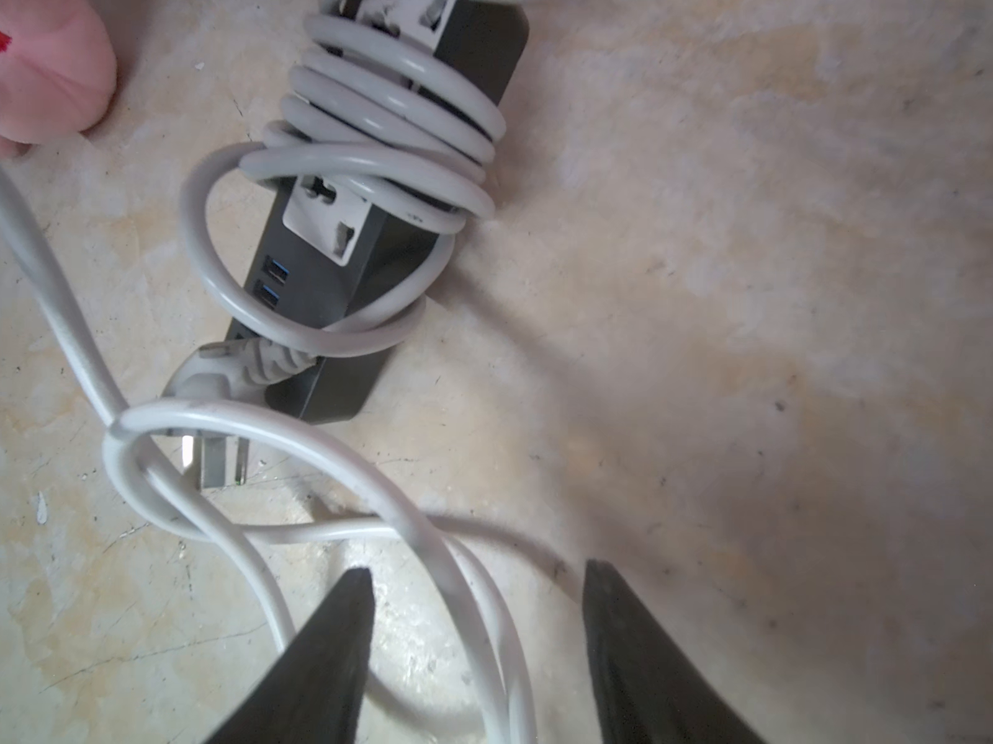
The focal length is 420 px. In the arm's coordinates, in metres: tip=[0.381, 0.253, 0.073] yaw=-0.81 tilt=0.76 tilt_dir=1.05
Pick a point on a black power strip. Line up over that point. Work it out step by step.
Black power strip: at (313, 290)
Where the gripper would land: (476, 602)
Gap right in the image ≈ -0.062 m
Gap up in the image ≈ 0.085 m
Image right, in the arm's axes = (cos(yaw), sin(yaw)) = (cos(-0.81), sin(-0.81)) = (0.689, -0.724)
Image up, in the arm's axes = (-sin(yaw), cos(yaw)) = (0.724, 0.689)
Move = gap right * image right + gap up * image up = -0.062 * (0.689, -0.724) + 0.085 * (0.724, 0.689) = (0.019, 0.103) m
Goal = tip + move = (0.381, 0.253) + (0.019, 0.103) = (0.400, 0.356) m
Length of the move = sqrt(0.019^2 + 0.103^2) = 0.105 m
Lined up to begin with (within 0.02 m)? 0.105 >= 0.02, so no
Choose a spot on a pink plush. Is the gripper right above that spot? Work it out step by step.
Pink plush: at (23, 55)
Where the gripper would land: (476, 602)
Gap right in the image ≈ -0.254 m
Gap up in the image ≈ 0.229 m
Image right, in the arm's axes = (cos(yaw), sin(yaw)) = (cos(-0.81), sin(-0.81)) = (0.689, -0.724)
Image up, in the arm's axes = (-sin(yaw), cos(yaw)) = (0.724, 0.689)
Move = gap right * image right + gap up * image up = -0.254 * (0.689, -0.724) + 0.229 * (0.724, 0.689) = (-0.009, 0.342) m
Goal = tip + move = (0.381, 0.253) + (-0.009, 0.342) = (0.372, 0.595) m
Length of the move = sqrt((-0.009)^2 + 0.342^2) = 0.342 m
Lined up (within 0.02 m)? 0.342 >= 0.02, so no
